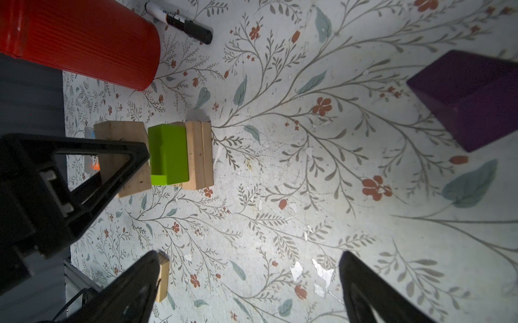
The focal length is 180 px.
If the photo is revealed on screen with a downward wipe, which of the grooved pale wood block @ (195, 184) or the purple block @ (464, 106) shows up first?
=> The purple block
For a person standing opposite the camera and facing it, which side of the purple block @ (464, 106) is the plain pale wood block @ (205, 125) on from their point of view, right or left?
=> Right
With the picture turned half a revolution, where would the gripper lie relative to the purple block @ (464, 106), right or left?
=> Right
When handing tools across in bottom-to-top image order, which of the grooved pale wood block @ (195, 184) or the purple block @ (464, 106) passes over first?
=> The grooved pale wood block
